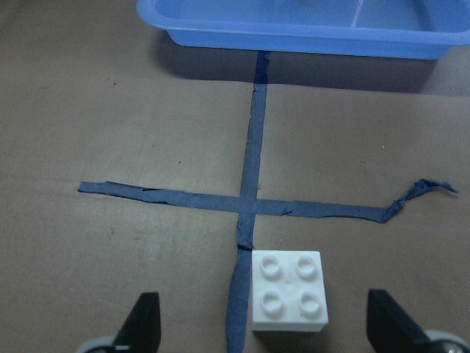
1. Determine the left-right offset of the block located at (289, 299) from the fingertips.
1.1 cm to the right, approximately.
